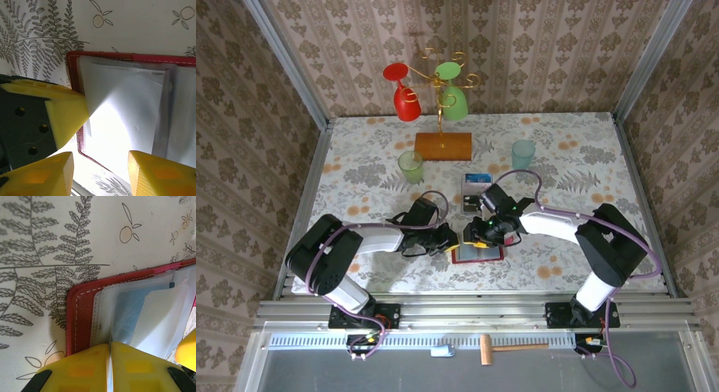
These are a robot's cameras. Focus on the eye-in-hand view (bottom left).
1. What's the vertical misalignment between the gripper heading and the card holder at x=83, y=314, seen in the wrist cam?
up: 1.1 inches
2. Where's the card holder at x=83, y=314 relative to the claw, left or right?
left
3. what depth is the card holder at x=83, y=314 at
2.9 inches
